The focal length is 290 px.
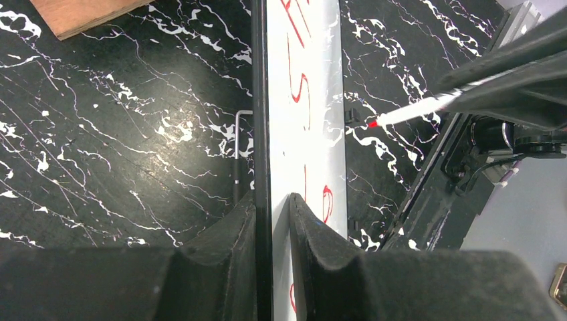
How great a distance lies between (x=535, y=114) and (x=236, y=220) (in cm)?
20.7

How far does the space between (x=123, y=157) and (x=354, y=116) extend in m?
0.31

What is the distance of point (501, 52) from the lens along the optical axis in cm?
16.4

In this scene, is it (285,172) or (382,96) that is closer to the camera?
(285,172)

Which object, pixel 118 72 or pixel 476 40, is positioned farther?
pixel 476 40

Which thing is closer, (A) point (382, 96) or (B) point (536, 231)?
(A) point (382, 96)

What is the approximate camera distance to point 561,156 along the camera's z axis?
1.238ft

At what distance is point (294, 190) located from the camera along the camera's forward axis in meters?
0.15

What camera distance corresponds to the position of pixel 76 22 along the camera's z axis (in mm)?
304

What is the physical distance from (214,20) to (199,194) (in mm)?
220

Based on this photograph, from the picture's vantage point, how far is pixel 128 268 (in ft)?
0.10

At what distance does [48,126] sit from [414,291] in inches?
15.02

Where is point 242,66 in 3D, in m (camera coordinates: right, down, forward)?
(-0.046, -0.125, 0.372)

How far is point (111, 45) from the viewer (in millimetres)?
326

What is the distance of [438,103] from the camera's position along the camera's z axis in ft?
0.60

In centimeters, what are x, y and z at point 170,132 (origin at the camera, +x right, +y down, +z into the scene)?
(-12.8, -3.7, 34.2)

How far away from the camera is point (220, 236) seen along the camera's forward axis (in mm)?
87

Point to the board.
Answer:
(321, 100)
